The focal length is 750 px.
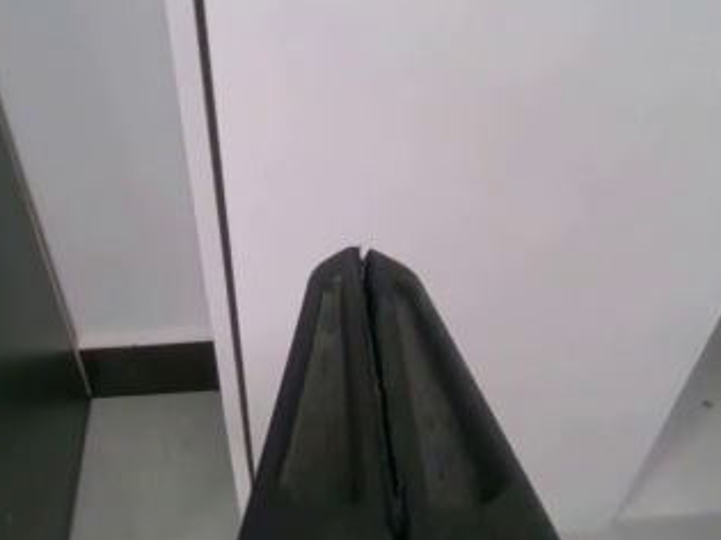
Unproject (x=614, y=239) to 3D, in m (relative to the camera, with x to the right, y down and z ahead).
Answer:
(0.124, -0.014, 0.381)

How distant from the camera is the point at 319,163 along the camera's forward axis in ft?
1.084

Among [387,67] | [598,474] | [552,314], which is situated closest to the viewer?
[387,67]

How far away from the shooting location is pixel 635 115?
0.335 metres

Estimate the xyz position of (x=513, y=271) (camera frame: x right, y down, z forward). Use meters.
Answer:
(0.076, 0.001, 0.386)

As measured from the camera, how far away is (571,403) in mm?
468

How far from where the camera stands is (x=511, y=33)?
30.2 centimetres

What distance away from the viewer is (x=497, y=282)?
0.391m

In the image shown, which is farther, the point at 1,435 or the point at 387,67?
the point at 1,435

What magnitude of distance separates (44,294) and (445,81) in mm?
518

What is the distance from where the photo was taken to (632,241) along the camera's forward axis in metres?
0.384

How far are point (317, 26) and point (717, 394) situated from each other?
0.551 metres

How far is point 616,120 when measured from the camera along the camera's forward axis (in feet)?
1.100

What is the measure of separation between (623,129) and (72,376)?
61.6 centimetres

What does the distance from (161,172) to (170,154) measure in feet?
0.074

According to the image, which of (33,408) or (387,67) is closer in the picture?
(387,67)

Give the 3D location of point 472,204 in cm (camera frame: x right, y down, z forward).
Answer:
(5.1, -3.0, 35.5)

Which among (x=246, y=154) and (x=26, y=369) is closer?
(x=246, y=154)

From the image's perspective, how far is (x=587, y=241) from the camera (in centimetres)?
38.0

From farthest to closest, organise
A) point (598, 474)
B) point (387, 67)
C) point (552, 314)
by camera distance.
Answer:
point (598, 474), point (552, 314), point (387, 67)

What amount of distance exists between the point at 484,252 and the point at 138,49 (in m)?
0.363

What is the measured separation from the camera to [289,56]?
0.296m

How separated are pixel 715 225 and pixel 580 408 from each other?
0.144 meters
